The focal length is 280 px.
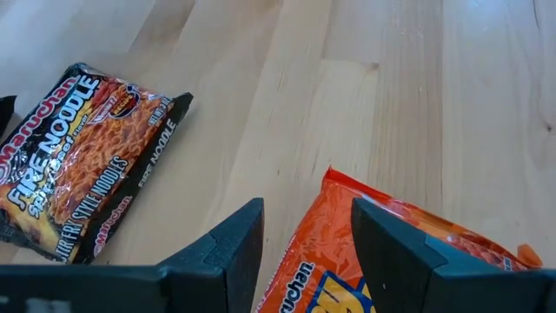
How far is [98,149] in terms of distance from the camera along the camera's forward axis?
0.622 feet

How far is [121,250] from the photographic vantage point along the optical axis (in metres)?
0.195

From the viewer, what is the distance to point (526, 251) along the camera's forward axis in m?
0.160

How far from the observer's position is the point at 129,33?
0.941 feet

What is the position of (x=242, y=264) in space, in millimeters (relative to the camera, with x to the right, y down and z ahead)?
(-10, 27, 71)

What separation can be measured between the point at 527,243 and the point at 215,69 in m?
0.256

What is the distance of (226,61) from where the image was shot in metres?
0.253

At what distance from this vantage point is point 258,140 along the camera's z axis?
0.215 metres

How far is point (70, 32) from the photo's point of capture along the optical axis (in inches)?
11.85

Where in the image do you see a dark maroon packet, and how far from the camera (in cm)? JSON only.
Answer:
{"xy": [74, 165], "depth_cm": 18.6}

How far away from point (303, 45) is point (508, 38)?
164 mm

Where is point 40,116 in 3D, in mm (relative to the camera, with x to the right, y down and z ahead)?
(-175, -32, 203)

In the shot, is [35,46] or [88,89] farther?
[35,46]

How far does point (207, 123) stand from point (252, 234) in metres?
0.163

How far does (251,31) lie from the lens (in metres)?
0.264

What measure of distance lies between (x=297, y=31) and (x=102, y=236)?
0.225 metres

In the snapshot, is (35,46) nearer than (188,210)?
No
